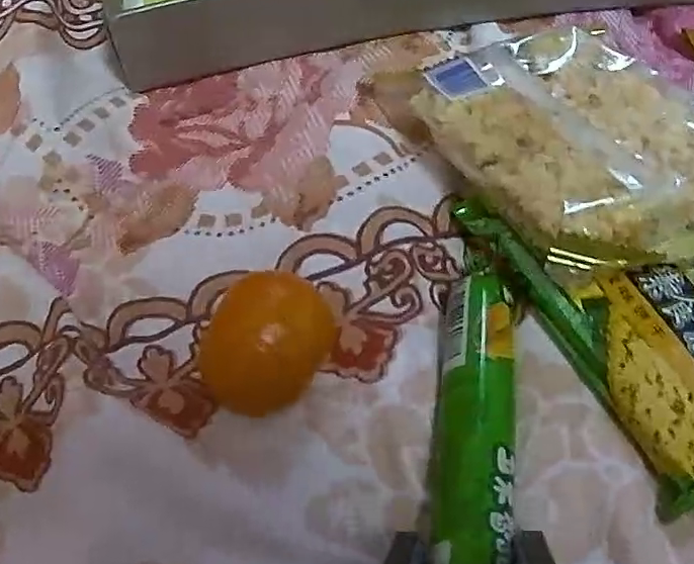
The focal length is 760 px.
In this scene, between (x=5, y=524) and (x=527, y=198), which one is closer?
(x=5, y=524)

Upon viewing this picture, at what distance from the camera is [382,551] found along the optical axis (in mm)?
156

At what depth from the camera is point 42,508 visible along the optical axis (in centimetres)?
16.2

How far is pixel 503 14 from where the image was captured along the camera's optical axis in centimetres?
27.3

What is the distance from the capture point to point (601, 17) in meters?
0.276

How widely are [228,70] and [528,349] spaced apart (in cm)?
15.5

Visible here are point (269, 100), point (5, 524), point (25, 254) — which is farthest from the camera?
point (269, 100)

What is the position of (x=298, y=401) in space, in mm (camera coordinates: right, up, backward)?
(-12, -29, -182)

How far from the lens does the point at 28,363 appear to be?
18.8cm

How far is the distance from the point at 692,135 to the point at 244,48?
6.17 inches

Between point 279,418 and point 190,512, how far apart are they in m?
0.032

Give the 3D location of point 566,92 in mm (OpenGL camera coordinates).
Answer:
(66, 60, -221)

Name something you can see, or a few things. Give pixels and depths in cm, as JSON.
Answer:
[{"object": "rice-cracker pack", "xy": [592, 160], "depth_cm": 19.4}, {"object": "loose orange ball", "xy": [268, 342], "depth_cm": 17.1}, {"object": "long green snack stick", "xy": [475, 443], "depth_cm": 16.2}]

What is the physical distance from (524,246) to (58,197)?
14.5 centimetres

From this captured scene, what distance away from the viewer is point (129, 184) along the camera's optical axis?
0.781ft

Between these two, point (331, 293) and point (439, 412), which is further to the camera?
point (331, 293)

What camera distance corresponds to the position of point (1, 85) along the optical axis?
0.803ft

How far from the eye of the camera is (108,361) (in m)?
0.192
